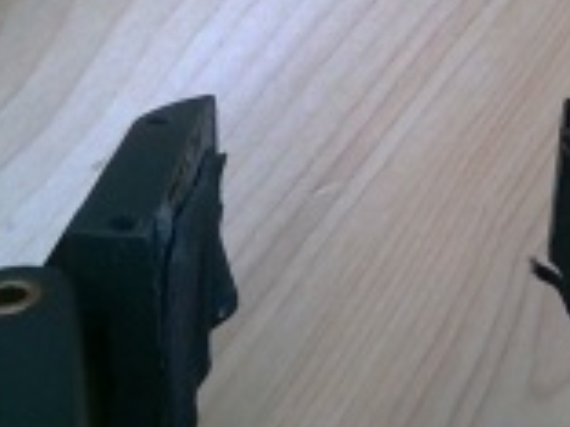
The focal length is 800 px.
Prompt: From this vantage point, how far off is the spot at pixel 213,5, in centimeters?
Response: 16.9 centimeters.

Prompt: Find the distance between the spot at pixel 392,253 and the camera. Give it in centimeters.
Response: 16.1 centimeters.

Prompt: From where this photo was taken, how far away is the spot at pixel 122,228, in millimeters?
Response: 75 millimeters.

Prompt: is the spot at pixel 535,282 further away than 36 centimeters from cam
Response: No.

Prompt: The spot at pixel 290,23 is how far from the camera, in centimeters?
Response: 17.1 centimeters.

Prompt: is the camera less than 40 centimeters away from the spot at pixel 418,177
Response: Yes.

